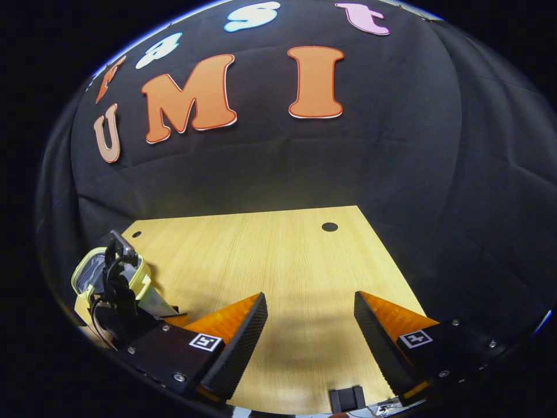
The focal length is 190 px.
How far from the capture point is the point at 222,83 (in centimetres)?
41.1

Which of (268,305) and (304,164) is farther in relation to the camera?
(304,164)

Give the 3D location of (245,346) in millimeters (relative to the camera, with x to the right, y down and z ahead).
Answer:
(-25, 97, 84)

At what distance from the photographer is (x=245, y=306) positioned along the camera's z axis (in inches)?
4.95

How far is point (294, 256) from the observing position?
1.596 feet

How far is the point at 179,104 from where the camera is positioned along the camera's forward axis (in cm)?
44.4

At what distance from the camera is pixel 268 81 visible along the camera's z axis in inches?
16.35

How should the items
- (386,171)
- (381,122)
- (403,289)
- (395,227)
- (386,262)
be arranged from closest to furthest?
(403,289)
(386,262)
(381,122)
(386,171)
(395,227)

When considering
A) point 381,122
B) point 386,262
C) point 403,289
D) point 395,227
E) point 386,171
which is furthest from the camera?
point 395,227

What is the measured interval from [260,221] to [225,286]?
1.046ft

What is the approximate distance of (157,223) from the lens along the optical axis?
752 millimetres

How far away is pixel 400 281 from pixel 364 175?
43.4 cm

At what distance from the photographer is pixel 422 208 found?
1.749 feet

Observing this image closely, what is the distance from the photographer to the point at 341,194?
67.3cm

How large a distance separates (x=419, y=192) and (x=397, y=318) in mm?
638

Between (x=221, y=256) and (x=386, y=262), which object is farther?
(x=221, y=256)

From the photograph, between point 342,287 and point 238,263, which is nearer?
point 342,287

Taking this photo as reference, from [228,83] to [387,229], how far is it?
879mm

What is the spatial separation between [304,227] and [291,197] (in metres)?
0.148

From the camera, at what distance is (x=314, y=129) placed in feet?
1.686

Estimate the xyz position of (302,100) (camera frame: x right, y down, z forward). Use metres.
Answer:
(0.057, -0.359, 0.453)

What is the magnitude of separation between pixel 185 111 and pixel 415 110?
75.8 centimetres

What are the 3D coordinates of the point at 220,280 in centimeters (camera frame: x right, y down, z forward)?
(-15.4, 20.4, 43.1)
